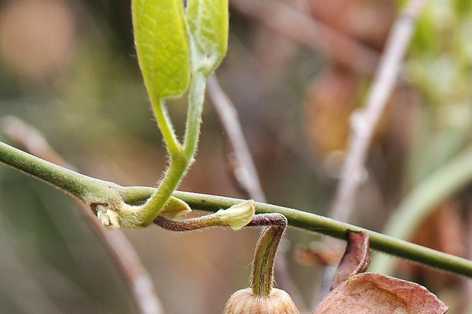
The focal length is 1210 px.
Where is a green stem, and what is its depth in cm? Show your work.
Position in the image: (175, 152)
Opposite edges: (145, 225), (203, 75)
Apparent span = √((203 − 145)² + (225 − 75)²) = 161 px
Physical span ≈ 1.7 cm
Distance from the camera = focal length × physical span / apparent span = 1210 × 1.7 / 161 = 12.8 cm
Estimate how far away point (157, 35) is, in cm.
12.1
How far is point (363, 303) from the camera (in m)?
0.138
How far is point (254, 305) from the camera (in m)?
0.139
